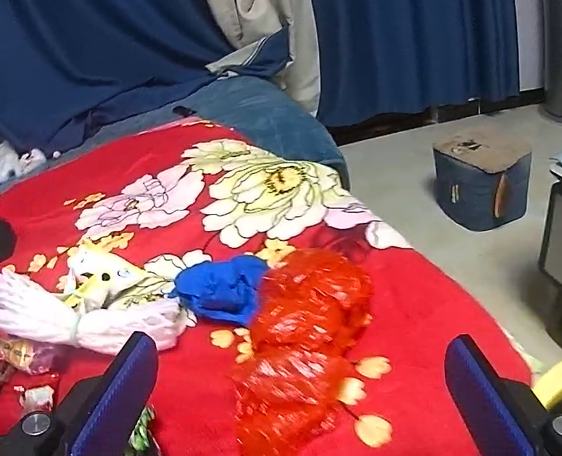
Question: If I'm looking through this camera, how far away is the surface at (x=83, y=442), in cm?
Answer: 6.7

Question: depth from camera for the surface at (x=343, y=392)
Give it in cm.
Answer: 20.6

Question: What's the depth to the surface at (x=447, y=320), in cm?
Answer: 23.2

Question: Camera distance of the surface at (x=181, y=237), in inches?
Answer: 15.0

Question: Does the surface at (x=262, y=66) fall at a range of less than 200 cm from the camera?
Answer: yes

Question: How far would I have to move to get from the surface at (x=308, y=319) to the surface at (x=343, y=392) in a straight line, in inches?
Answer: 1.8

